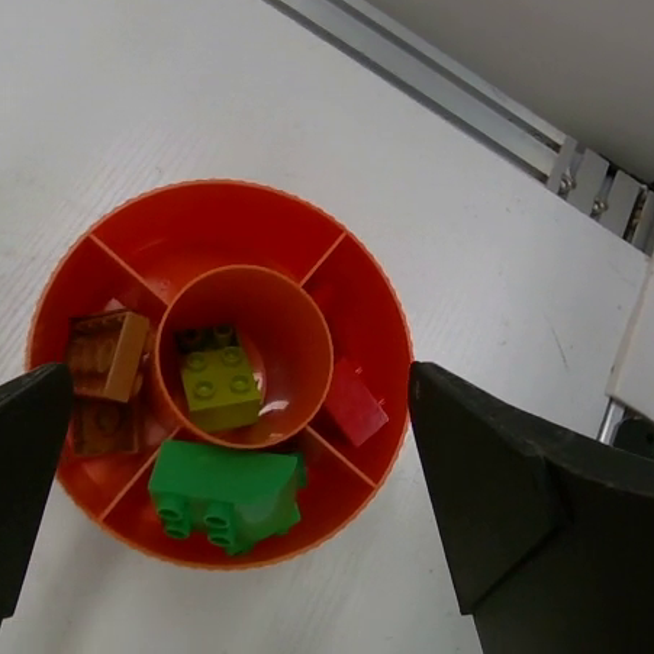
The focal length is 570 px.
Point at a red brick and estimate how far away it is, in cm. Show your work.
Position in the image: (354, 406)
Opposite edges: (330, 416), (368, 389)
Size in pixels = sqrt((368 - 330)^2 + (416 - 389)^2) = 47 px
Actual size ≈ 1.9 cm
Depth = focal length * actual size / size in pixels = 570 * 1.9 / 47 = 23.0 cm
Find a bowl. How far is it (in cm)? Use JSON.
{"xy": [226, 195], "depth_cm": 23.4}
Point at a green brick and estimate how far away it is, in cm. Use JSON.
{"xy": [226, 496], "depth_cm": 18.3}
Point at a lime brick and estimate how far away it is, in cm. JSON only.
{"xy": [221, 382], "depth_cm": 24.8}
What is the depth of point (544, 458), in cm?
8.1
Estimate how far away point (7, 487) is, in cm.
11.5
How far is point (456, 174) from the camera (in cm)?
36.8
